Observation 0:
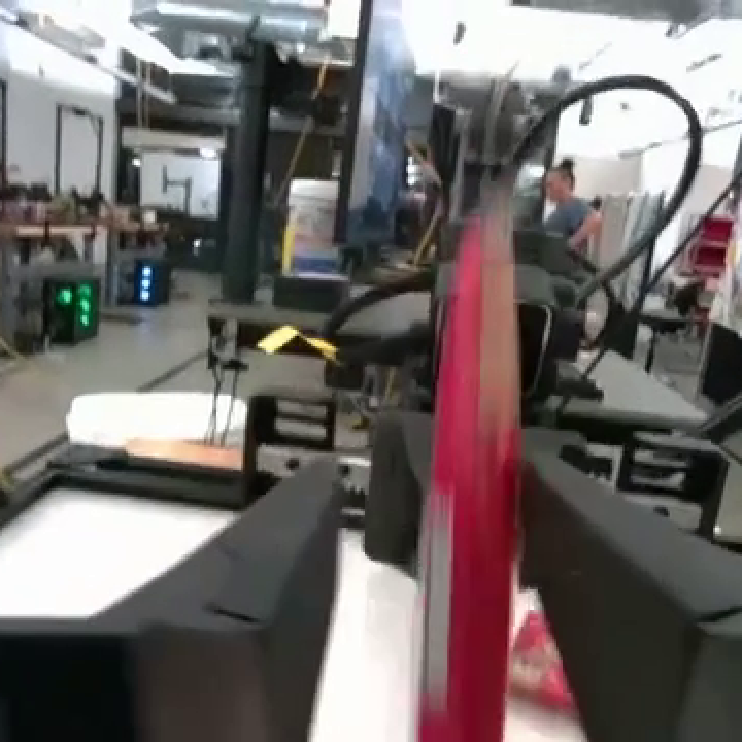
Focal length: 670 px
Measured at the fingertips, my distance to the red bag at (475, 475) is 13 mm.
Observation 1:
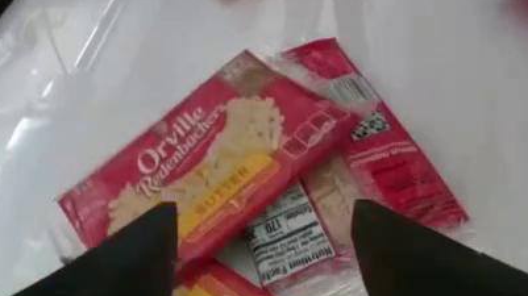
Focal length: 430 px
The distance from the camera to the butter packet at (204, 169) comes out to 244 mm.
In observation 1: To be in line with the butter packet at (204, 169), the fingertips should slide 24 mm left.
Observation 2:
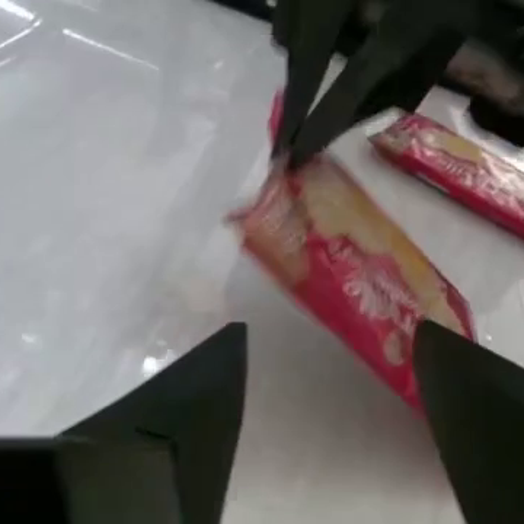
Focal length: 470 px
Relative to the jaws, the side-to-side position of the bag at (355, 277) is 13 mm right.
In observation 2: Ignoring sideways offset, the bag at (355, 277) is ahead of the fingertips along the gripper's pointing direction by 53 mm.
